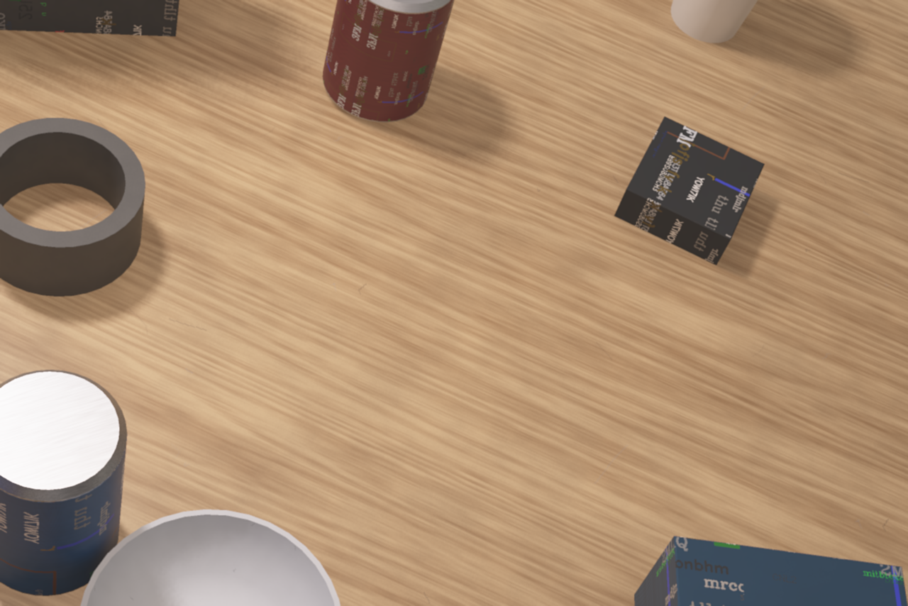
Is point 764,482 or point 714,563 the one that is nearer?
point 714,563

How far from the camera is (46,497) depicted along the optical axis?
2.430 feet

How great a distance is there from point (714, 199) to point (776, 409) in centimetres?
15.0

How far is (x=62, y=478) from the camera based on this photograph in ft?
2.44

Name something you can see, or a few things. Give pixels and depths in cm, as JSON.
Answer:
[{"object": "can", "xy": [58, 480], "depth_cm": 74.4}]

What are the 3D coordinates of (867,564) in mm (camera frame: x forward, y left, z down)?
(856, -225, 142)

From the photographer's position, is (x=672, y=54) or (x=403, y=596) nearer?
(x=403, y=596)

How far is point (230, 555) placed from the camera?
2.770 ft

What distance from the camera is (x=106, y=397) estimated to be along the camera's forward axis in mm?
776

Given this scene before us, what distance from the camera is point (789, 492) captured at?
964 mm

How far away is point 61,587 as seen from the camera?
0.82m

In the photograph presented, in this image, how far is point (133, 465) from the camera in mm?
881

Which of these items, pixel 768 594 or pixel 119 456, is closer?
pixel 119 456

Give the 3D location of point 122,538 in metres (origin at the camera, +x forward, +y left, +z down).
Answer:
(0.854, 0.180, 0.127)

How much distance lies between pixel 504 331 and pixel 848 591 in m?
0.27

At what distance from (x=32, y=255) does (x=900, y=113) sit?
2.152 feet

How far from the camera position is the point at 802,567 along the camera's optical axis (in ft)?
2.78

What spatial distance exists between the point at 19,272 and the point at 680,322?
0.42 metres
